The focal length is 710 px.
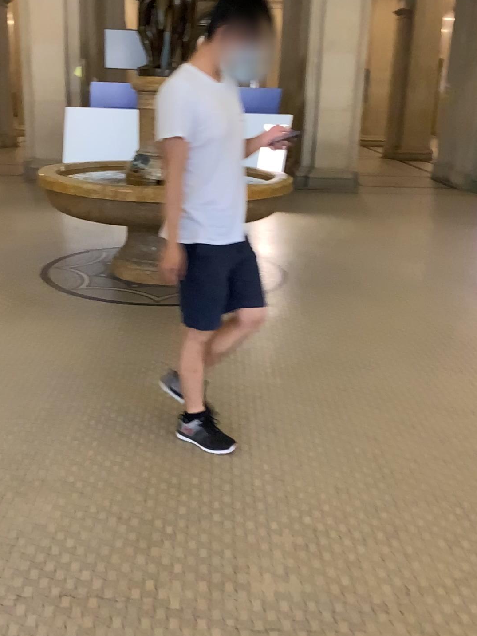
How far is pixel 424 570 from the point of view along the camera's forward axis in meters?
2.25

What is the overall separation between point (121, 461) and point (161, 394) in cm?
67

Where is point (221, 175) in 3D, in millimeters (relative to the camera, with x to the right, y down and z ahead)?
(-63, -524, 2598)

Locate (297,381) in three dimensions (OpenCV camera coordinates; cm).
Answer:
(30, 32, 366)

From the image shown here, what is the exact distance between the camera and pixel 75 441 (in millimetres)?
2957

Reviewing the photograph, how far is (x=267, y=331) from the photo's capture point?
14.1 feet

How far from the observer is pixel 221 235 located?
104 inches

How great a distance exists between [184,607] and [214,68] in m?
1.79

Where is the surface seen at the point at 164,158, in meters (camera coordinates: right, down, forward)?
(-0.25, -0.54, 2.41)

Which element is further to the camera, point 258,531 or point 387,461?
point 387,461

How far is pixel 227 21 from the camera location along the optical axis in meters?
2.43

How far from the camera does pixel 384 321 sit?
4583mm

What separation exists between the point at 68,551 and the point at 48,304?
2629 millimetres

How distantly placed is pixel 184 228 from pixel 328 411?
122 cm

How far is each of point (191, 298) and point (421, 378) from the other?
1611 mm

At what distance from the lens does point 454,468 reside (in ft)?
9.45

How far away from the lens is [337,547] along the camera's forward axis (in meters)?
2.34

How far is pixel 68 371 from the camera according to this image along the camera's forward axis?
366 cm

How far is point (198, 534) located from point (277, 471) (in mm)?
521
